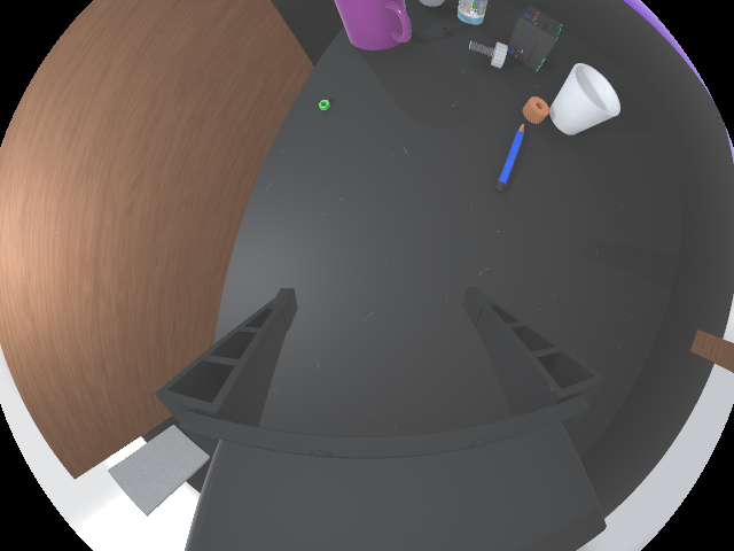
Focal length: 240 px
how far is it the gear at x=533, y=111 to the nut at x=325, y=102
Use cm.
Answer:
26.4
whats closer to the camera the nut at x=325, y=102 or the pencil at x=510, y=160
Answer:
pencil
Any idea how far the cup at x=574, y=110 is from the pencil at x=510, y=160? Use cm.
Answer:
11.1
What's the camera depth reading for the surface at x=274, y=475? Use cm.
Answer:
3.2
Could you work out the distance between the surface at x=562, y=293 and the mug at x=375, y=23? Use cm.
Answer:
40.9
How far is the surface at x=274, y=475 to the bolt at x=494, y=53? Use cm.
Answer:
39.7
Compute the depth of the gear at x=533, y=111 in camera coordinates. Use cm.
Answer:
19.4
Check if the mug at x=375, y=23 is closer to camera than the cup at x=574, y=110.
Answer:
no
